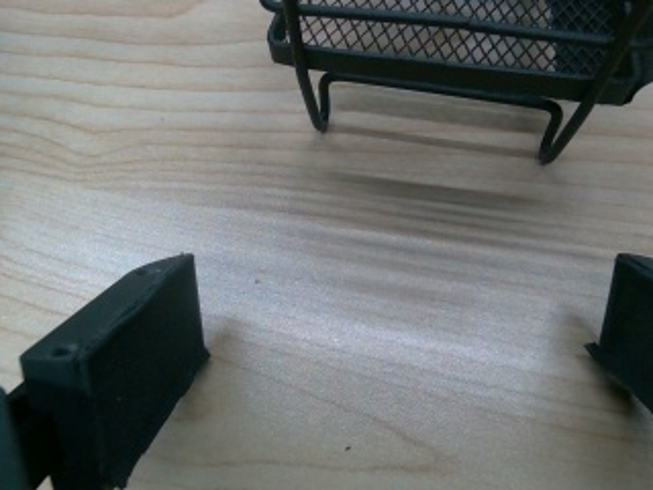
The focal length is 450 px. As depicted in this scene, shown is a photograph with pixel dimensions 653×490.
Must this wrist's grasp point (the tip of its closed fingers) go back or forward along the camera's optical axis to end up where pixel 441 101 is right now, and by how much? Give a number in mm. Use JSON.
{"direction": "forward", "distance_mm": 18}

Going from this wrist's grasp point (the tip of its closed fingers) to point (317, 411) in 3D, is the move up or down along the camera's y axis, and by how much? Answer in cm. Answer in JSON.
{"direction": "down", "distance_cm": 2.8}

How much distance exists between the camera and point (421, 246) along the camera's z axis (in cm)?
10.8

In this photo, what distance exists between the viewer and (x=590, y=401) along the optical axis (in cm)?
8.8

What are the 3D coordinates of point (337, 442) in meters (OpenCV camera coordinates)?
(0.002, 0.040, 0.089)

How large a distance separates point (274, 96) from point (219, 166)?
29 mm

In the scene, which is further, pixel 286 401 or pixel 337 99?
pixel 337 99

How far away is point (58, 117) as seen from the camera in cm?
13.9

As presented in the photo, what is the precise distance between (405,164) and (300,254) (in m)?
0.04

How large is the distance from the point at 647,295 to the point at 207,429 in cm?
8.6

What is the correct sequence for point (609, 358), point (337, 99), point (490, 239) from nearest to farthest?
point (609, 358), point (490, 239), point (337, 99)

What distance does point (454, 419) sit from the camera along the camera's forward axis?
0.09m

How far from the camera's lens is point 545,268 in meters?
0.10

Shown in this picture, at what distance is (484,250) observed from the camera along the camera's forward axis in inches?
4.17

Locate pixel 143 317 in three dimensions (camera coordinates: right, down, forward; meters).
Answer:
(-0.028, 0.011, 0.070)

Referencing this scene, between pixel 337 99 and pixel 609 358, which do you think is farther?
pixel 337 99

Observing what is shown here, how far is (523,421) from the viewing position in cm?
8.7

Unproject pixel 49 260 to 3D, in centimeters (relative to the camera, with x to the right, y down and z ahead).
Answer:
(-6.8, 0.4, 11.6)

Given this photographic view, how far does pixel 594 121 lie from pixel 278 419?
0.383ft

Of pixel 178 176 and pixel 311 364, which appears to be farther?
pixel 178 176

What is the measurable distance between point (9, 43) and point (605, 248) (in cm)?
19.5

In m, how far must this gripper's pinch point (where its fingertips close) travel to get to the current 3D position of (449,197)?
0.02

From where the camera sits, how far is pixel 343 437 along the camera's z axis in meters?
0.09

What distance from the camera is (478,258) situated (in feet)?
0.34

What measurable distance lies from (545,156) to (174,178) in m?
0.10

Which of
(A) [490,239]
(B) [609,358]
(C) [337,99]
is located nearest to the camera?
(B) [609,358]

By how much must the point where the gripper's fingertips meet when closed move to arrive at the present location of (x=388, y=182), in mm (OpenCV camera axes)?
(-2, -23, 6)
